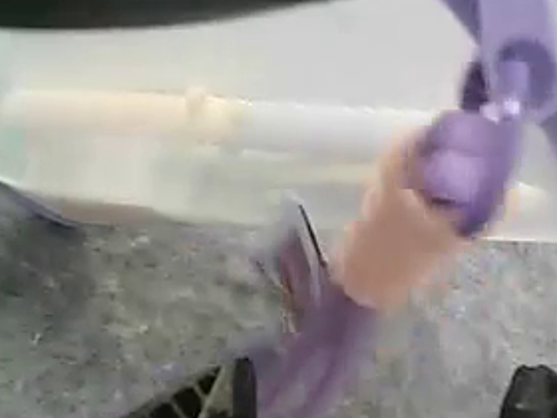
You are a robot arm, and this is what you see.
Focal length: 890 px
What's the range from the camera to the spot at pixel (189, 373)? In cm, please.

I'd estimate 28.2 cm.

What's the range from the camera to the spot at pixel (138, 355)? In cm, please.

I'd estimate 28.0 cm.

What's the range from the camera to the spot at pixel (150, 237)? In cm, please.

I'd estimate 30.5 cm.

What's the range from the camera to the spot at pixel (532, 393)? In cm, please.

I'd estimate 12.1 cm.

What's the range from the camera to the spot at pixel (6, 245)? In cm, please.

I'd estimate 29.0 cm.

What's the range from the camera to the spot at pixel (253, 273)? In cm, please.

I'd estimate 30.8 cm.

